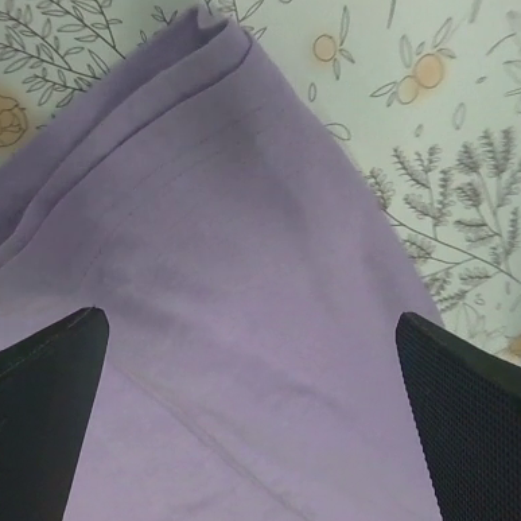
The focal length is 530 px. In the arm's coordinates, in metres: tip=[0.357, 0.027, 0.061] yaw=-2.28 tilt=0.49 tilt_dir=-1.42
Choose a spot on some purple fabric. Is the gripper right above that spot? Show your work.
Purple fabric: pixel (186, 202)
Spot straight below the gripper: (202, 242)
Gap right in the picture ≈ -0.005 m
Gap up in the picture ≈ 0.017 m
Picture right, in the arm's axes = (cos(yaw), sin(yaw)) = (cos(-2.28), sin(-2.28)) = (-0.651, -0.759)
Picture up, in the arm's axes = (-sin(yaw), cos(yaw)) = (0.759, -0.651)
Move = gap right * picture right + gap up * picture up = -0.005 * (-0.651, -0.759) + 0.017 * (0.759, -0.651) = (0.016, -0.007) m
Goal = tip + move = (0.357, 0.027) + (0.016, -0.007) = (0.373, 0.020) m
Length of the move = sqrt(0.016^2 + (-0.007)^2) = 0.017 m
Lined up (within 0.02 m)? 0.017 < 0.02, so yes
